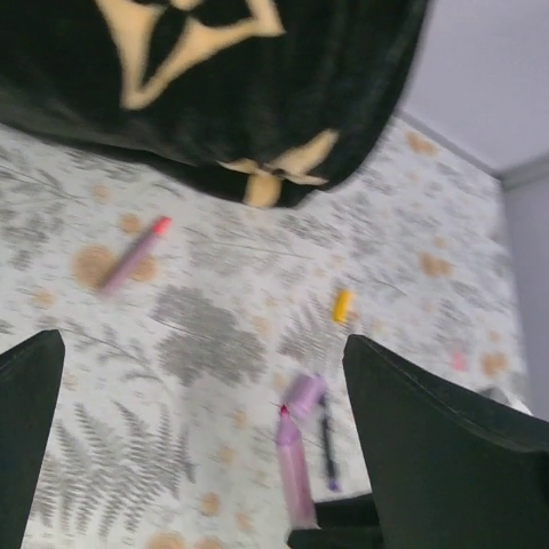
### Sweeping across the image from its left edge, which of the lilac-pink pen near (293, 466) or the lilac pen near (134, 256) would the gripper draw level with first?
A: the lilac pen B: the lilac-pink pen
A

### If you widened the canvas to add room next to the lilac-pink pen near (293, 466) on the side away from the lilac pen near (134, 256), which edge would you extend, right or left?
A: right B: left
A

